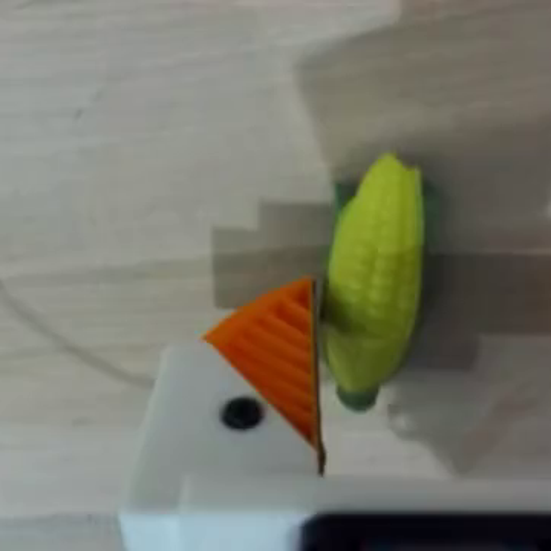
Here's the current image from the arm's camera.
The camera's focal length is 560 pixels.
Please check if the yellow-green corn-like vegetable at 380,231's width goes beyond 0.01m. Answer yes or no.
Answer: Yes.
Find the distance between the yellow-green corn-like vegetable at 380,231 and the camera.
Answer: About 7.0in.
